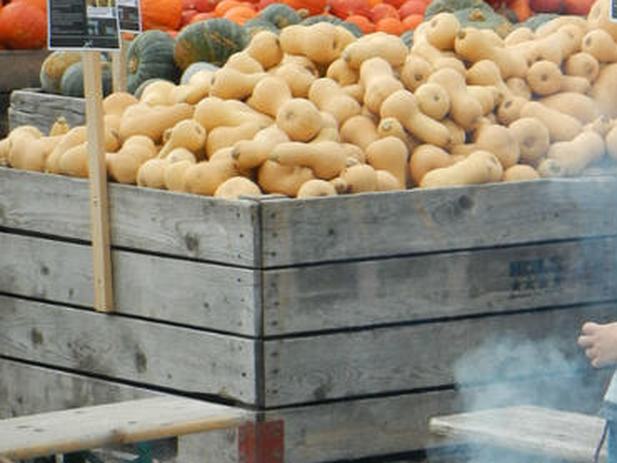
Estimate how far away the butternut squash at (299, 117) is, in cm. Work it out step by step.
Opposite edges: (275, 121), (324, 121)
Actual size ≈ 14.2 cm
Size in pixels = 324 − 275 = 49 px
Focal length ≈ 3930 px
Distance = focal length × actual size / size in pixels = 3930 × 14.2 / 49 = 1138.9 cm
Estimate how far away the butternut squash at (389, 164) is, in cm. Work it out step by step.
Opposite edges: (397, 137), (397, 187)
Actual size ≈ 14.9 cm
Size in pixels = 187 − 137 = 50 px
Distance = focal length × actual size / size in pixels = 3930 × 14.9 / 50 = 1171.1 cm
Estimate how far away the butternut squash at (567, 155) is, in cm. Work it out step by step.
Opposite edges: (538, 171), (603, 141)
Actual size ≈ 22.6 cm
Size in pixels = √((603 − 538)² + (171 − 141)²) = 72 px
Distance = focal length × actual size / size in pixels = 3930 × 22.6 / 72 = 1233.6 cm
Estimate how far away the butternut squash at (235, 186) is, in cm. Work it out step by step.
Opposite edges: (214, 194), (261, 193)
Actual size ≈ 13.3 cm
Size in pixels = √((261 − 214)² + (194 − 193)²) = 47 px
Distance = focal length × actual size / size in pixels = 3930 × 13.3 / 47 = 1112.1 cm
